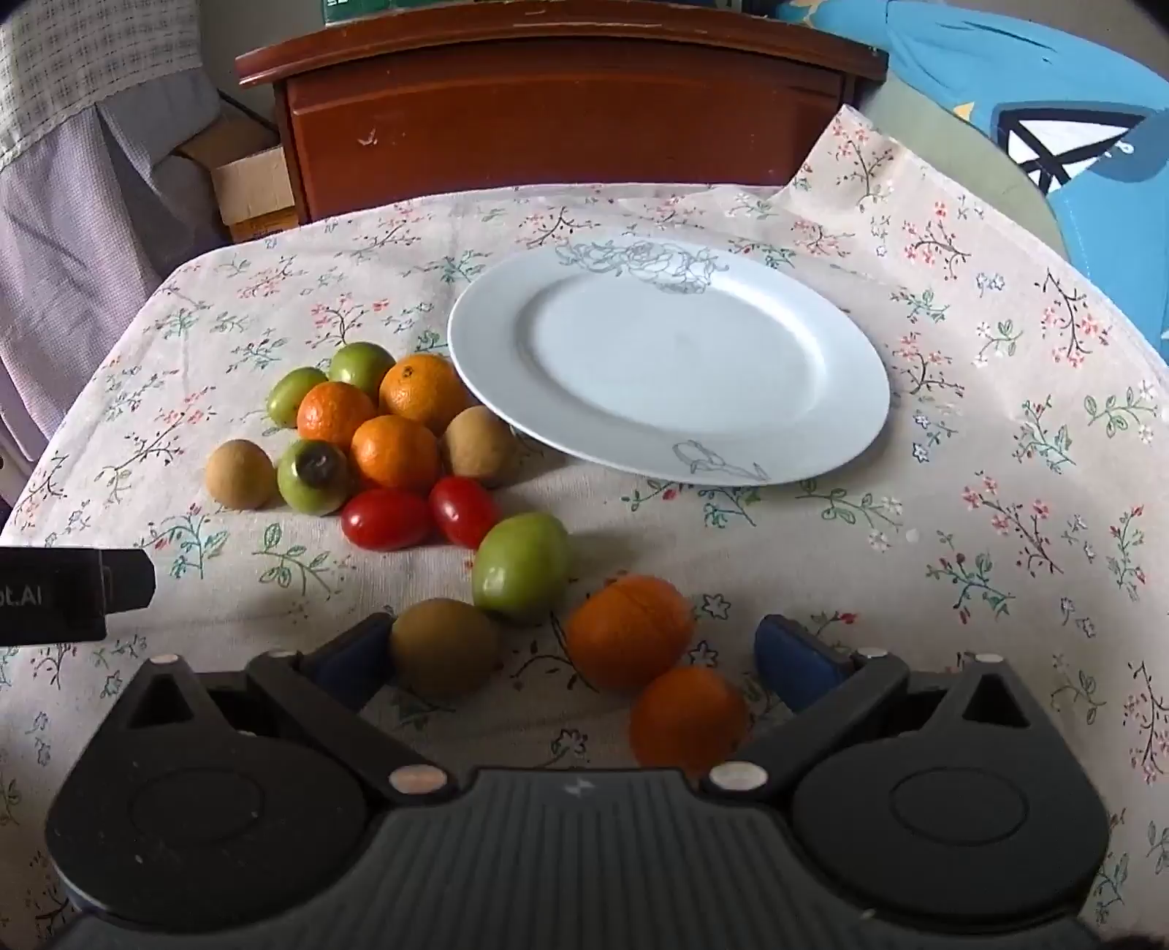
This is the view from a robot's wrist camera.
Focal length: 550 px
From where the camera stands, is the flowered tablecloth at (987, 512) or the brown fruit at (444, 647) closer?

The brown fruit, I think.

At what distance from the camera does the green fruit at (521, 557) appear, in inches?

I'd estimate 5.9 in.

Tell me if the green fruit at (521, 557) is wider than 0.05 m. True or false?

false

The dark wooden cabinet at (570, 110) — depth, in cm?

Around 33.1 cm.

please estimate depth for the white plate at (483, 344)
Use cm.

It's 22.9 cm away.

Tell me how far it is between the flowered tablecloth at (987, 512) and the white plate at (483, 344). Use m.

approx 0.234 m

